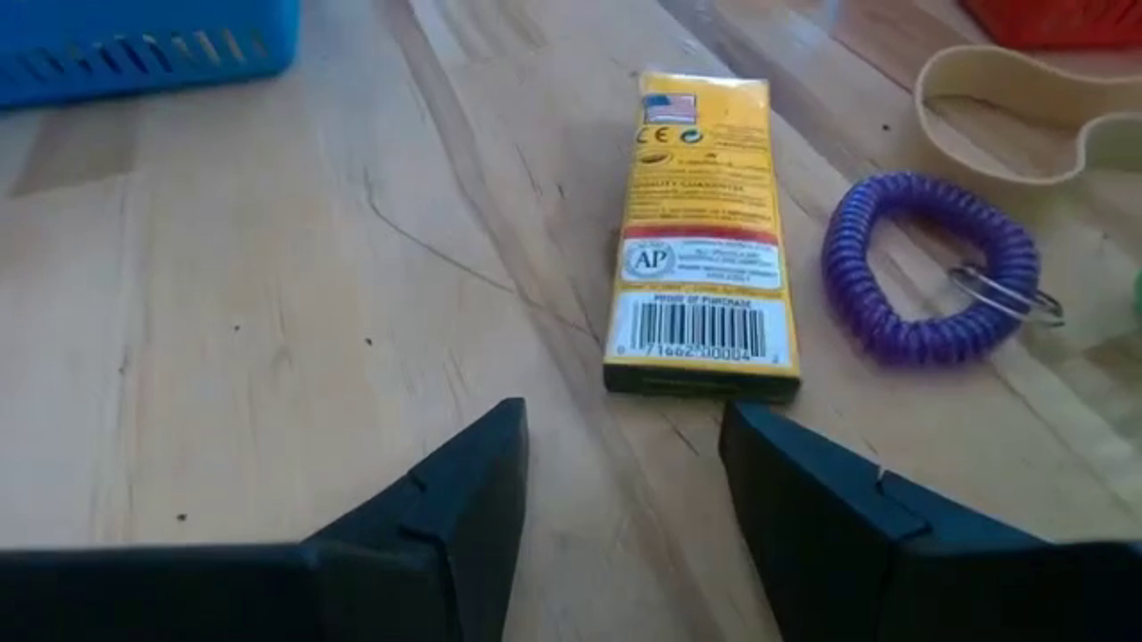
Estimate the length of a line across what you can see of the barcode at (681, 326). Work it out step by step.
Real size ≈ 2.3 cm
Opposite edges: (630, 323), (764, 333)
Apparent size = √((764 − 630)² + (333 − 323)²) = 134 px
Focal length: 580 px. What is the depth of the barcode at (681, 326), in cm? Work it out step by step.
Distance = focal length × real size / apparent size = 580 × 2.3 / 134 = 10.0 cm
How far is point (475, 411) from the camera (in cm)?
10.4
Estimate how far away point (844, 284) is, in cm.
11.1
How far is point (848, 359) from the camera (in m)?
0.11
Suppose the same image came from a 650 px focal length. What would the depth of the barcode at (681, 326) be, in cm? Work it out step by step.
Distance = focal length × real size / apparent size = 650 × 2.3 / 134 = 11.2 cm
